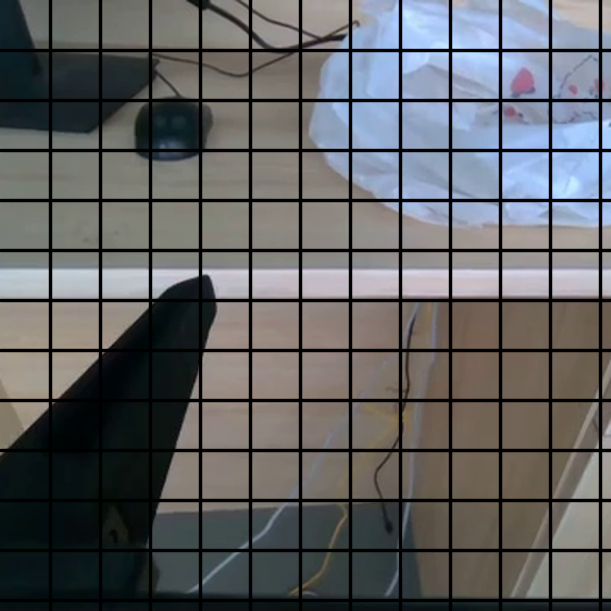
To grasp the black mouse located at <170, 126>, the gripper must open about fifty-three millimetres.
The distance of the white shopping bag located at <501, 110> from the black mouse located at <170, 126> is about two hundred ninety-nine millimetres.
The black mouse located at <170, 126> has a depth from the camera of four hundred eleven millimetres.
